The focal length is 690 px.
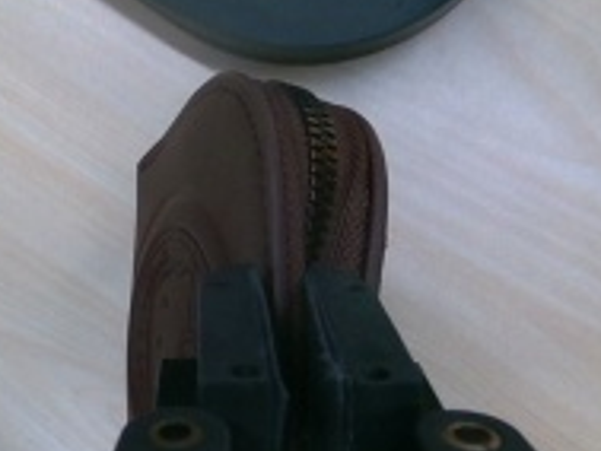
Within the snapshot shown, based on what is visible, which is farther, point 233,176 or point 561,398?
point 561,398

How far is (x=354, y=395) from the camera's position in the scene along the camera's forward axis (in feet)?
0.255

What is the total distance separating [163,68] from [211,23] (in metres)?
0.023

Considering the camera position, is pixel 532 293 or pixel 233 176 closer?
pixel 233 176

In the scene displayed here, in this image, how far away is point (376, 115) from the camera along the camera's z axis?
0.795ft

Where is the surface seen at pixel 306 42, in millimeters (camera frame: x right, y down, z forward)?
(1, -61, 239)

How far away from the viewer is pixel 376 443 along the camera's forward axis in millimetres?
79

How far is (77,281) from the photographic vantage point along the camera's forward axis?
24.2cm

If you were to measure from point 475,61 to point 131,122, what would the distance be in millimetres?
118

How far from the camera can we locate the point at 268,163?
12.7cm

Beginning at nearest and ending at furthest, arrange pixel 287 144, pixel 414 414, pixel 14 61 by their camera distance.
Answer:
pixel 414 414 → pixel 287 144 → pixel 14 61

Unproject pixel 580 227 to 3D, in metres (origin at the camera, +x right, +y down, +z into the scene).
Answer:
(0.093, 0.001, 0.245)

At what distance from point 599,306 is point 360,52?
0.386 ft

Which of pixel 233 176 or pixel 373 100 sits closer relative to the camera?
pixel 233 176

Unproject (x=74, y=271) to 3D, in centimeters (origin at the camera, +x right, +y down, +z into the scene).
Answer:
(-8.2, 1.7, 24.2)

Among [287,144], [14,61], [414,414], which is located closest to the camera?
[414,414]

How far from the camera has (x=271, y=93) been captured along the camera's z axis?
131 millimetres

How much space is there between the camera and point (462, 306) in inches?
9.66

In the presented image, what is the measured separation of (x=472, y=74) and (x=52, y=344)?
0.174 meters

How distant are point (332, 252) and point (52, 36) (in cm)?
16.2

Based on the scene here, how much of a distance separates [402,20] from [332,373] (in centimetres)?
18.2

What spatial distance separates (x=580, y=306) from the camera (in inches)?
9.67

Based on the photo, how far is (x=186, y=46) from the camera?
241mm
